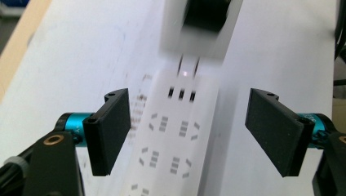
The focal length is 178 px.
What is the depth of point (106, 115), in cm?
8.1
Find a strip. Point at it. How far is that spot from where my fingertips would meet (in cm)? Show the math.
Where the fingertips would meet: at (188, 109), depth ≈ 11.4 cm
Strip: at (173, 138), depth ≈ 20.8 cm
Ahead = object depth − fingertip depth = 20.8 − 11.4 = 9.4 cm
Right of the fingertips ≈ -0.9 cm
Down from the fingertips ≈ 4.0 cm
Distance = √(ahead² + right² + down²) = √(9.4² + (-0.9)² + 4.0²) = 10.3 cm
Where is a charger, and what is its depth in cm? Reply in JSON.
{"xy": [200, 28], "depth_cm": 10.6}
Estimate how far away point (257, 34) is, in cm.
25.4
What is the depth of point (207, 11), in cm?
9.8
